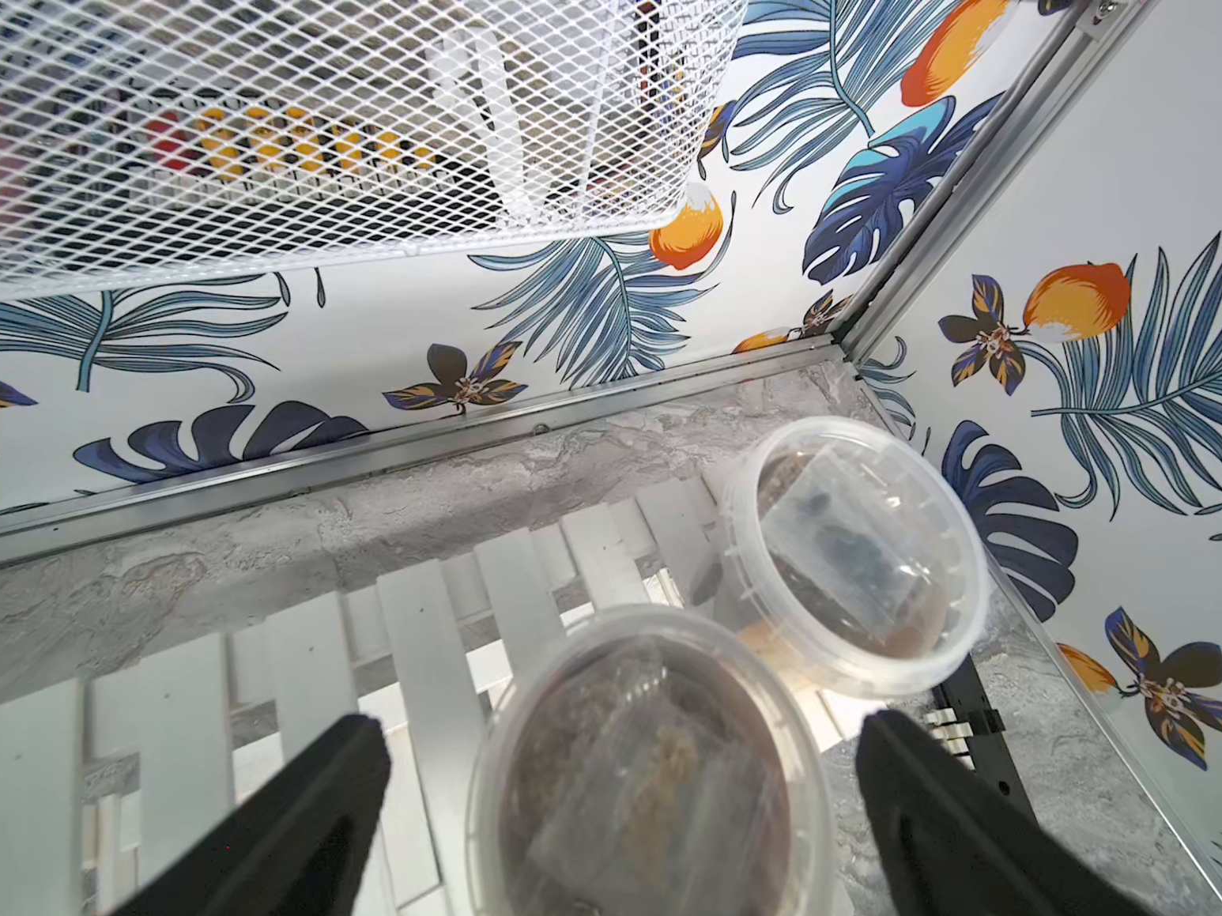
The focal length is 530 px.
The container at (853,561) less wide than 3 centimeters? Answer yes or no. No
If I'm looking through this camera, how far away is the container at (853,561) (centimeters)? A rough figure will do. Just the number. 14
